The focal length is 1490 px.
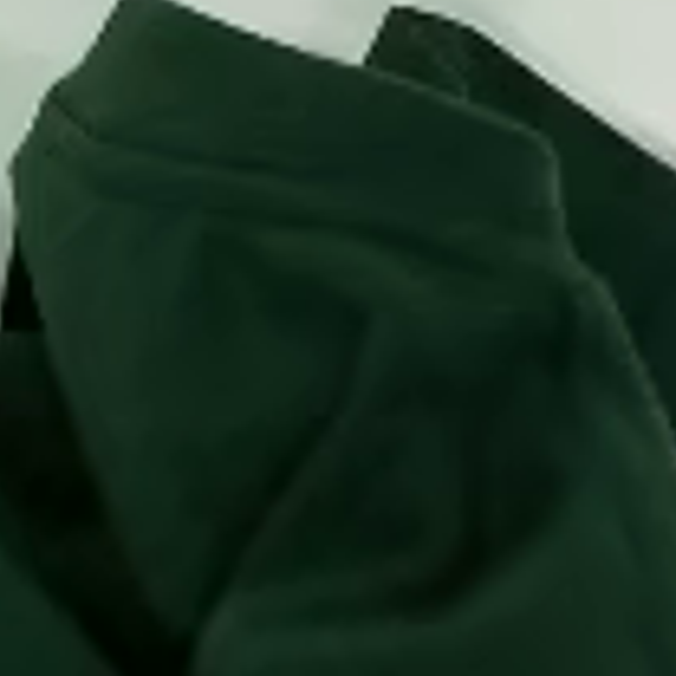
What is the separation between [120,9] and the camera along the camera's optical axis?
299 mm

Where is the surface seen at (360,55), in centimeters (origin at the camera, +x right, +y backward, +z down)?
(0.4, -29.7, -5.6)

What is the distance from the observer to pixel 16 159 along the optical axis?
11.40 inches

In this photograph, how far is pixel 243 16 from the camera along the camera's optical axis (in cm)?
30.1

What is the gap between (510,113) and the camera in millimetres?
284

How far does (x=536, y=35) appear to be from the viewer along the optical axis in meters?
0.29

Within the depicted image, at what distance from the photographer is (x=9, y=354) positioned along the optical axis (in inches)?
12.00

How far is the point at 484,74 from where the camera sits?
0.29m

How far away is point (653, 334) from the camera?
10.88 inches

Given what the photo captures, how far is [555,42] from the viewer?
0.942ft
